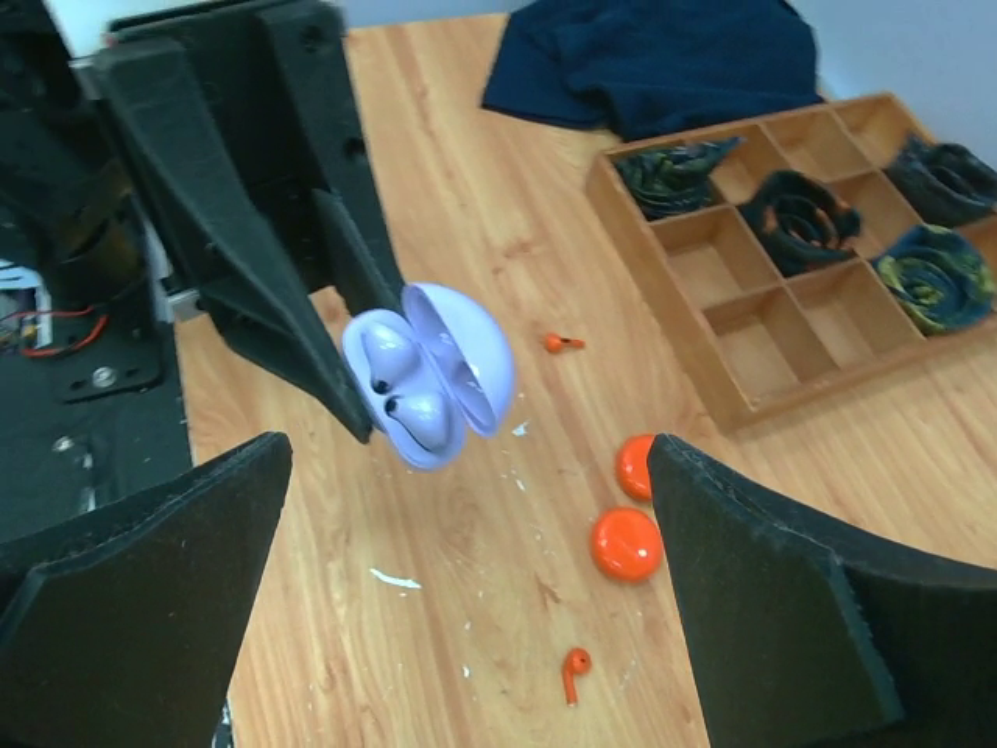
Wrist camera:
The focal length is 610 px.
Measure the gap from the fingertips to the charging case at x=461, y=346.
Roughly 0.028 metres.
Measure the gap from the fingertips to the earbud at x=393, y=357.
Roughly 0.035 metres.
